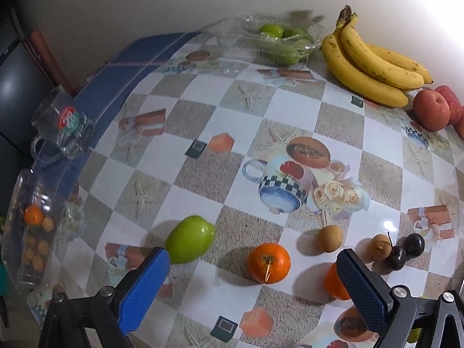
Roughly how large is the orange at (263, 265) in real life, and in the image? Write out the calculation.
True size ≈ 3.5 cm
Edges: (251, 274), (287, 251)
Apparent size = sqrt((287 - 251)^2 + (274 - 251)^2) = 43 px
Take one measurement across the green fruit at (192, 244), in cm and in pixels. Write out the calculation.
True size ≈ 3.4 cm
Edges: (175, 227), (203, 254)
Apparent size = sqrt((203 - 175)^2 + (254 - 227)^2) = 39 px
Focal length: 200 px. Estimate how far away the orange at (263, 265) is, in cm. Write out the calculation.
Distance from the camera = focal length * true size / apparent size = 200 * 3.5 / 43 = 16.3 cm
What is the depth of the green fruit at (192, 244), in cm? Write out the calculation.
Distance from the camera = focal length * true size / apparent size = 200 * 3.4 / 39 = 17.4 cm
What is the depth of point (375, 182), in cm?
20.6
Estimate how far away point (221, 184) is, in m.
0.216
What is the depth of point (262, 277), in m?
0.153
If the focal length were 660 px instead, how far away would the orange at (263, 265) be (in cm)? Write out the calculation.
Distance from the camera = focal length * true size / apparent size = 660 * 3.5 / 43 = 53.7 cm
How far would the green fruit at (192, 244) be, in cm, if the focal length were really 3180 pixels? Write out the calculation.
Distance from the camera = focal length * true size / apparent size = 3180 * 3.4 / 39 = 277.2 cm
